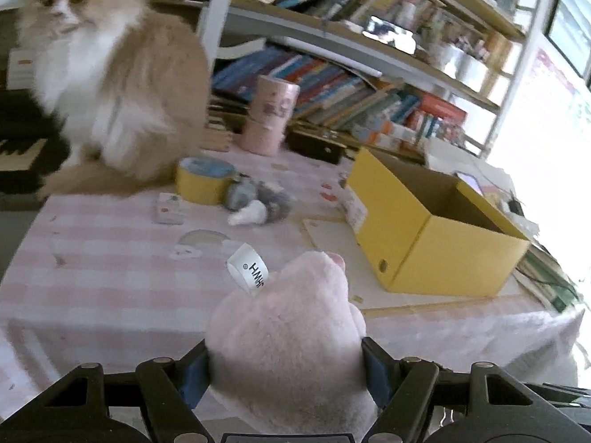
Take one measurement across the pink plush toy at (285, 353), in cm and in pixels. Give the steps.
Real size ≈ 5.7 cm
Endpoints: (209, 364), (360, 344)
Size in pixels = √((360 - 209)² + (364 - 344)²) = 152 px
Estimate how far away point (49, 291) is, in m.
0.256
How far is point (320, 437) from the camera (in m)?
0.061
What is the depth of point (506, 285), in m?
0.538
